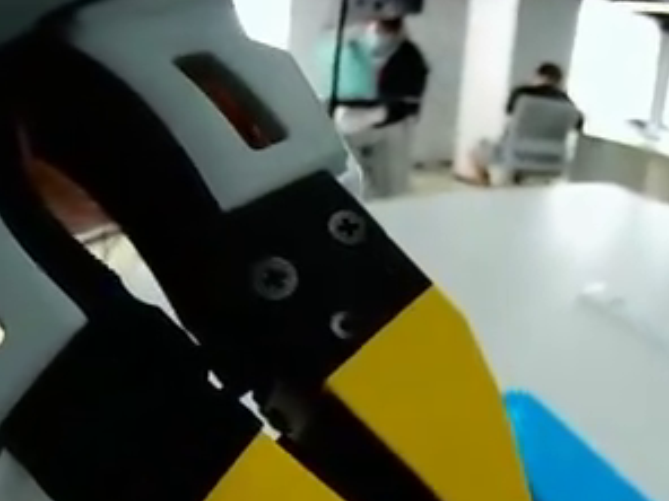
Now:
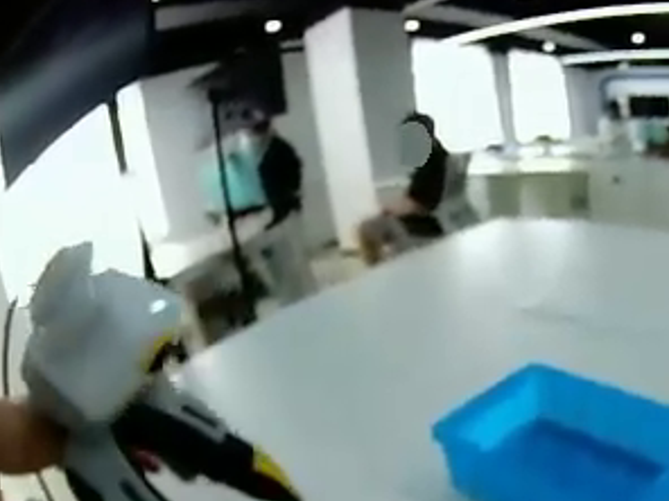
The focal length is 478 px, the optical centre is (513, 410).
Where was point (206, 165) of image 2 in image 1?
[325, 47]
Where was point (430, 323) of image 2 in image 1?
[465, 278]
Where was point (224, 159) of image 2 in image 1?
[343, 44]
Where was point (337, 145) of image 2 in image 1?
[479, 70]
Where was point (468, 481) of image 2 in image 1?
out of view
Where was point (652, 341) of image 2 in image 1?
out of view
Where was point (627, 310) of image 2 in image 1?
out of view
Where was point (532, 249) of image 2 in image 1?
[630, 229]
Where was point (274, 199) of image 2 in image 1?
[389, 100]
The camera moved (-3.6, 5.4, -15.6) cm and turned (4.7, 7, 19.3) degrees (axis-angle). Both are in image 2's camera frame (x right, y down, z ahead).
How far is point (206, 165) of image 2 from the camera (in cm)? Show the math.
Match in image 1: (325, 47)
Lens distortion: too large to triangulate
Depth ≈ 149.1 cm
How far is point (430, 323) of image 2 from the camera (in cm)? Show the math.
Match in image 1: (465, 278)
Lens distortion: small
Corrected for the turn = (465, 278) rotated by (-4.7, -7, -19.3) degrees = (372, 349)
Shift in x = 372 - 430 = -58 px
Pixels from centre = 372 - 513 = -141 px
Depth = (focal length × move right - pixels from centre × move ahead) / shift = (478 × (-3.6) - (-141) × (-15.6)) / (-58) = (-1720.8 - 2199.6) / (-58) = -3920.4 / (-58) = 67.6 cm
